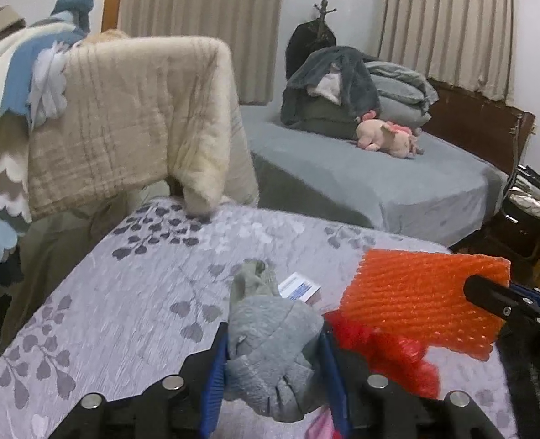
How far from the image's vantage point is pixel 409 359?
188 mm

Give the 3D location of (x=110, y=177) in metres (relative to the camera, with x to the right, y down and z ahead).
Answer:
(-0.272, -0.080, 0.422)

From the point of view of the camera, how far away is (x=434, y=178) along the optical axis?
1010 mm

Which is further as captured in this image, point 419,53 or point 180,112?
point 419,53

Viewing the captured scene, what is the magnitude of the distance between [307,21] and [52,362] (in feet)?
10.651

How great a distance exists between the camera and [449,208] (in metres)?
0.991

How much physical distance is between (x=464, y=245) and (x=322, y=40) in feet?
7.541

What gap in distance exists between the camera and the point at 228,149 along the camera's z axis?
0.445 metres

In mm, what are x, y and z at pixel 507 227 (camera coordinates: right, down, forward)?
(1802, -14, 1558)

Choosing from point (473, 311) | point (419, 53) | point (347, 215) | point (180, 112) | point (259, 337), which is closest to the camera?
point (259, 337)

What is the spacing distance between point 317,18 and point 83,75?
9.525 feet

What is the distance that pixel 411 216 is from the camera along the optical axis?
806 mm

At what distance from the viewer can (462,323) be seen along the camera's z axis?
0.456 feet

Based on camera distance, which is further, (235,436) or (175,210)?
(175,210)

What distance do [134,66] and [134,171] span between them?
0.186m

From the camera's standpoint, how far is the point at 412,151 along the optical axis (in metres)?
1.183

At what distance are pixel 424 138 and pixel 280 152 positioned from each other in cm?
153.2

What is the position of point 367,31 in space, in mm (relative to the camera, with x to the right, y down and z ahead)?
(1057, -2157, 2495)

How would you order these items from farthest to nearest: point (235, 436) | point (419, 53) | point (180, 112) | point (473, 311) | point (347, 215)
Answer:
point (419, 53) > point (347, 215) > point (180, 112) > point (235, 436) > point (473, 311)

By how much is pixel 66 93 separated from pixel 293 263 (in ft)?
1.410

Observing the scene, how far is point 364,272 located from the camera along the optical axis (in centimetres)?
22.2

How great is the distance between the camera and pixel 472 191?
1123 mm

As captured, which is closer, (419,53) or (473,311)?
(473,311)
